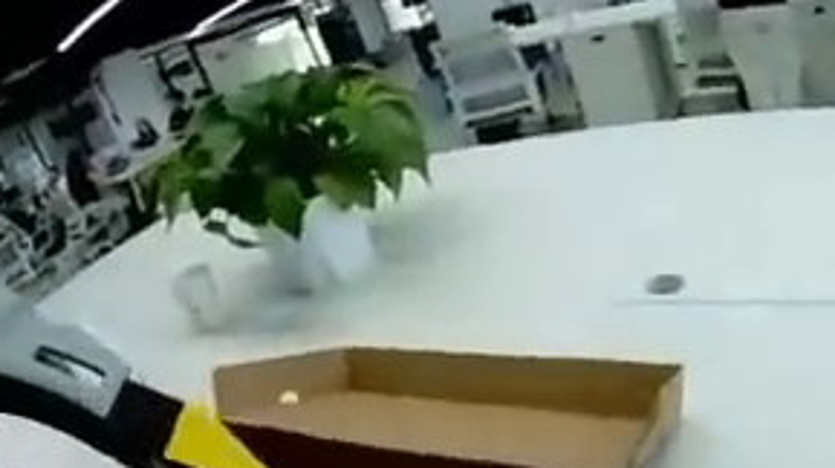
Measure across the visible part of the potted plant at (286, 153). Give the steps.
Real size ≈ 24.6 cm
Opposite edges: (202, 107), (374, 201)
Apparent size = √((374 - 202)² + (201 - 107)²) = 196 px
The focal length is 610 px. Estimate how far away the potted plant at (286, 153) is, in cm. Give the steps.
Distance from the camera = focal length × real size / apparent size = 610 × 24.6 / 196 = 76.6 cm
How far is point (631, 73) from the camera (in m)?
2.676
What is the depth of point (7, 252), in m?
4.774
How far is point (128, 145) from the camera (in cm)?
580.2
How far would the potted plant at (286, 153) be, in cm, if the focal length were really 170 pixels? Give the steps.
Distance from the camera = focal length × real size / apparent size = 170 × 24.6 / 196 = 21.3 cm
